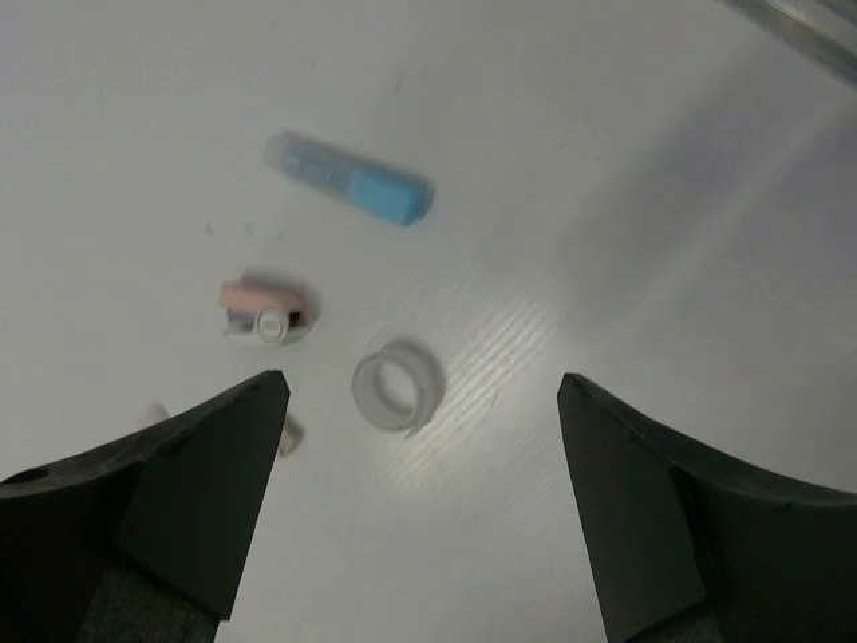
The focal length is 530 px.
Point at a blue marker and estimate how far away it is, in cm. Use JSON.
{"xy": [351, 181], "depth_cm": 31.7}
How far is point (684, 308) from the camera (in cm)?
27.2
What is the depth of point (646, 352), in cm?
28.2
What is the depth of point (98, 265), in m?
0.435
